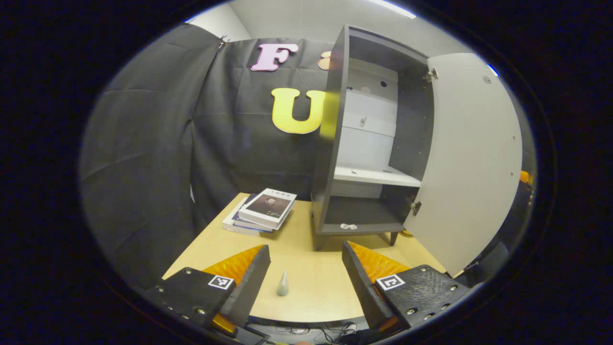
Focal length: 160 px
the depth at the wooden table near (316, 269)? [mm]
~434 millimetres

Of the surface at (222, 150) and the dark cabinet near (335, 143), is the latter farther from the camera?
No

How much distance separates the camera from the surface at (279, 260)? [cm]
~46.0 centimetres

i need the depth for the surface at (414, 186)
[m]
~0.449 metres

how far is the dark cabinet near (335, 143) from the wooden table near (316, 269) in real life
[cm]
~46.5 centimetres

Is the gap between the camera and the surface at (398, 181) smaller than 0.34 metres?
No

